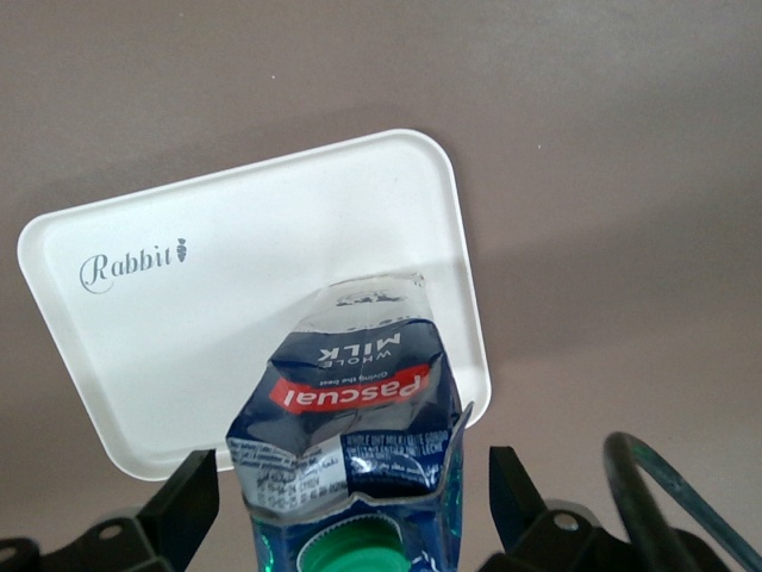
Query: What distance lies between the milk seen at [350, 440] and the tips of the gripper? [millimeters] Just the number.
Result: 43
